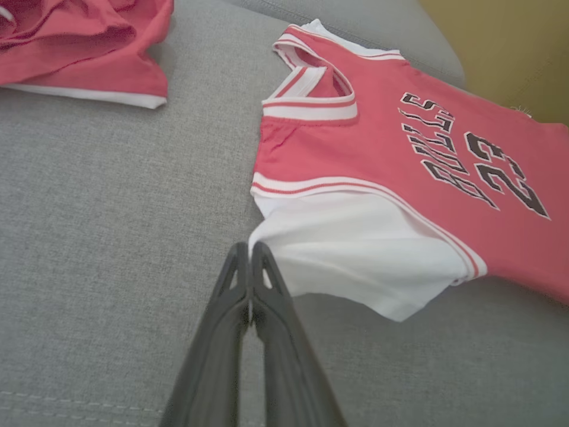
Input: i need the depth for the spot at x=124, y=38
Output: From the lens, the spot at x=124, y=38 is about 0.185 m away.
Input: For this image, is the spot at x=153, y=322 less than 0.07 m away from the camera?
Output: no
